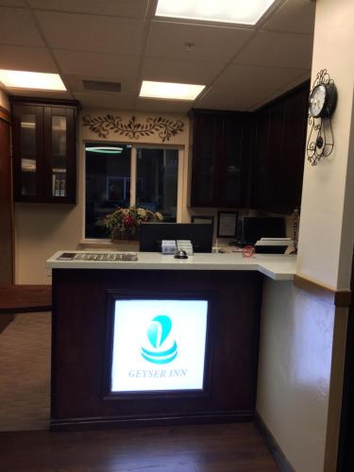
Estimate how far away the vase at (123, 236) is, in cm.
445.3
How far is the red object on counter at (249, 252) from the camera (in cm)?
256.6
